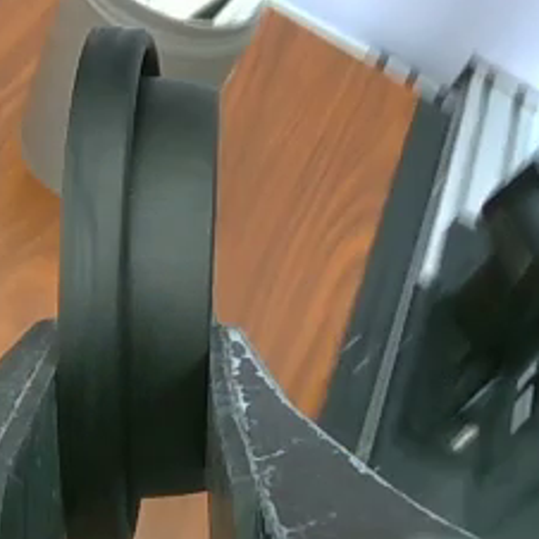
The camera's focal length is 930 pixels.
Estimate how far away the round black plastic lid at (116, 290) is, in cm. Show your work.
Physical size ≈ 2.1 cm
Endpoints: (61, 289), (212, 294)
Size in the image = √((212 - 61)² + (294 - 289)²) = 151 px
Distance = focal length × physical size / size in the image = 930 × 2.1 / 151 = 12.9 cm
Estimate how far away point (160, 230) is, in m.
0.132
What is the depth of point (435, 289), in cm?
62.8
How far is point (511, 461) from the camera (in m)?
0.555
